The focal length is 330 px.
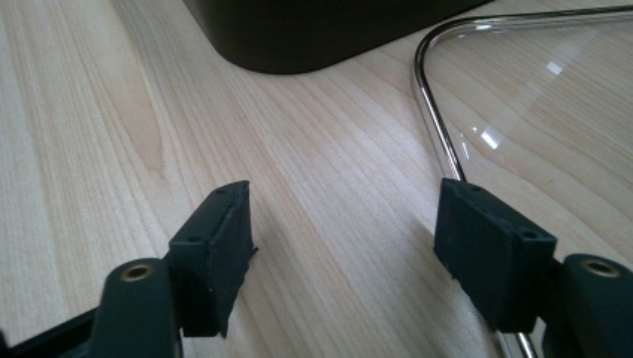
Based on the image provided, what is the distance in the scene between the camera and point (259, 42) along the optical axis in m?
0.13

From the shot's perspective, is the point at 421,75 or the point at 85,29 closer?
the point at 421,75

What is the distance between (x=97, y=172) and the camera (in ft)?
0.40

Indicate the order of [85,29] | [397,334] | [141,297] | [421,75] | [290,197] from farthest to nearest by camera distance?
[85,29] > [421,75] > [290,197] > [397,334] > [141,297]

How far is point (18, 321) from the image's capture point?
0.10 metres

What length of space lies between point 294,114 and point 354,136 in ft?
0.09

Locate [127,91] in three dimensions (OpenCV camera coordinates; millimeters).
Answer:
(-84, -39, 144)

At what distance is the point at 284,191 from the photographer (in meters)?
0.12

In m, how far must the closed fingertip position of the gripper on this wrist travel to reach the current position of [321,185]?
0.009

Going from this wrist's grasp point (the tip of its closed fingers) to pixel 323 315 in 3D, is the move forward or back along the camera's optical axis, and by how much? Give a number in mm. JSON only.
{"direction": "back", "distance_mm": 17}

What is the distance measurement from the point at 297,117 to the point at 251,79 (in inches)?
1.22

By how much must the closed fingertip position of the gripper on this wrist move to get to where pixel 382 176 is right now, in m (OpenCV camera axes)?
(0.016, -0.007, 0.007)

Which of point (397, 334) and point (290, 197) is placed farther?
point (290, 197)

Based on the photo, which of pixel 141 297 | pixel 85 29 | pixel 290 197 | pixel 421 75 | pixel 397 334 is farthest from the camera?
pixel 85 29

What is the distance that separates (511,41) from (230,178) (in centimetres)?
14.8

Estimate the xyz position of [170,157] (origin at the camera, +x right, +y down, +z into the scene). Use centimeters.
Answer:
(-5.6, -0.8, 12.5)

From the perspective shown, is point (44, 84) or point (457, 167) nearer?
point (457, 167)

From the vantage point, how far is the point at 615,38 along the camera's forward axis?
157 millimetres

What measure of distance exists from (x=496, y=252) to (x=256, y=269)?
0.07 metres

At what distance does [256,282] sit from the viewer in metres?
0.10

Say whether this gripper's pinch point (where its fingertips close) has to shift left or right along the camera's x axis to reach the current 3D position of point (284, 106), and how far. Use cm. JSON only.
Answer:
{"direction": "left", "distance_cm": 2.2}

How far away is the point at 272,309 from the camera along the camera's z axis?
9.6 cm

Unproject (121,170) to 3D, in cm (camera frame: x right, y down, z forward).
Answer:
(-7.3, -0.3, 12.2)

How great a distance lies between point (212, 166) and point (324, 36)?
0.07 m

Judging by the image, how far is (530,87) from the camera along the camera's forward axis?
0.14 m

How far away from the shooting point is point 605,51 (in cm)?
15.2
